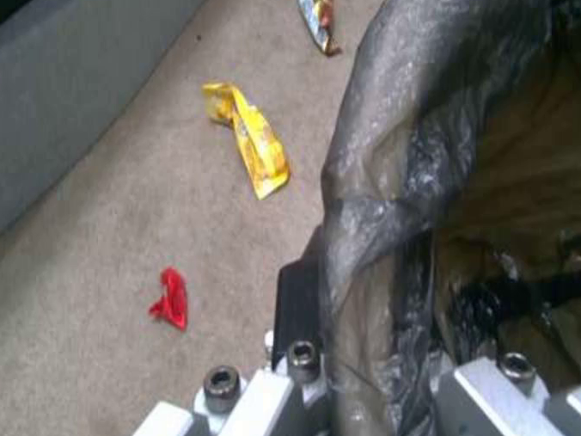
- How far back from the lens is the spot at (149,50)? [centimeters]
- approx. 78.7 cm
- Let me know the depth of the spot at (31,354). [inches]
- approx. 20.1 in
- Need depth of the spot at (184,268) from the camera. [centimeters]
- approx. 58.8 cm
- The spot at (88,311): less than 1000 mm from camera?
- yes
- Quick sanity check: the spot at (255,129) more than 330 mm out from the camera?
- yes
